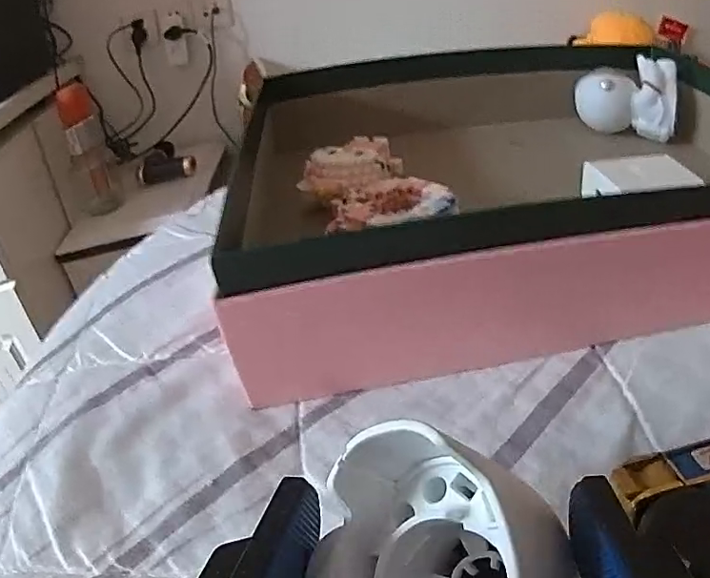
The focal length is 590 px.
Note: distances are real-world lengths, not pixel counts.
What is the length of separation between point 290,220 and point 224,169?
39.49 inches

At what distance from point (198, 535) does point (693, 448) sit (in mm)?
142

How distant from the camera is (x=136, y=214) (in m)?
1.058

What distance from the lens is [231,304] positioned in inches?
6.94

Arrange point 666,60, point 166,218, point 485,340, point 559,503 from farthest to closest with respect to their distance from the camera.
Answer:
point 166,218
point 666,60
point 485,340
point 559,503

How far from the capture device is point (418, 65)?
363mm

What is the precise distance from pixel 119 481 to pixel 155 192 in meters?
1.026

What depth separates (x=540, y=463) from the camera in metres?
0.160

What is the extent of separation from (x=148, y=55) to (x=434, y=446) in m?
1.298

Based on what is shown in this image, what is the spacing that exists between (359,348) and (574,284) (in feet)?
0.240

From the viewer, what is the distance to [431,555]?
0.101 m

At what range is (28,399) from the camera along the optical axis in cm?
22.0

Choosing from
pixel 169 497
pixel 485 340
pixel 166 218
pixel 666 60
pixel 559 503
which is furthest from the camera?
pixel 166 218

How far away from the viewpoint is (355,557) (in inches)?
4.01

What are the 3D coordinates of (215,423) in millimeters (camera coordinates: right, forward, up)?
(-48, 193, -45)

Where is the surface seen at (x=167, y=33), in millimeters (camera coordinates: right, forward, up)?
(-420, 1150, 553)

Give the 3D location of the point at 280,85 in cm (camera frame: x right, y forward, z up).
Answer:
(-5.0, 36.0, 13.0)

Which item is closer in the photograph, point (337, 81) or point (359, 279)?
point (359, 279)

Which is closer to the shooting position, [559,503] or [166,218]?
[559,503]

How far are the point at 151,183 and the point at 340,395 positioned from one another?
1.070 metres

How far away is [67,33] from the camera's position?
1130 millimetres

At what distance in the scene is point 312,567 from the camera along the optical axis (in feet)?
0.332
